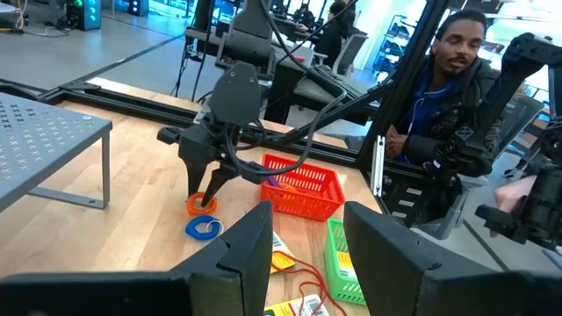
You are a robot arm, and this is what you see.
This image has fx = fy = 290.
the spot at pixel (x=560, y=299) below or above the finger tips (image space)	below
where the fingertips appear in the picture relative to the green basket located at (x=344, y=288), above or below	above
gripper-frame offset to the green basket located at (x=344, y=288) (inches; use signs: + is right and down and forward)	3, 9, 7
